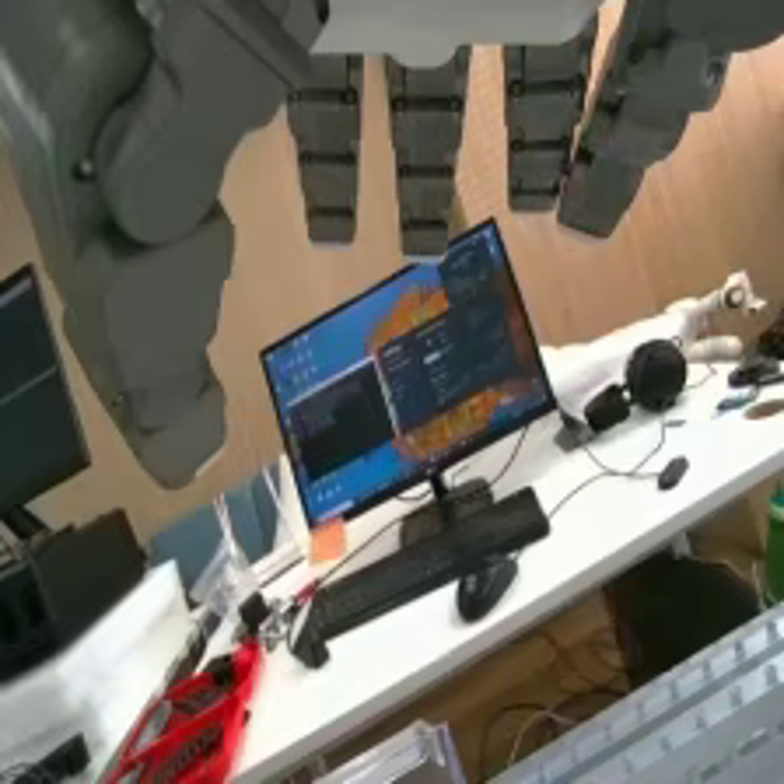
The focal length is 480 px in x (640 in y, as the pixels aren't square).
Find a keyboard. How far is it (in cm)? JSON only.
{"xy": [519, 519], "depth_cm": 78.3}
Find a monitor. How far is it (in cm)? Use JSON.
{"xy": [435, 362], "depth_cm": 98.4}
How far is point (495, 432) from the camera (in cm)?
96.1
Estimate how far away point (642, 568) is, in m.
1.04
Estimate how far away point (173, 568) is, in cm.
116.4
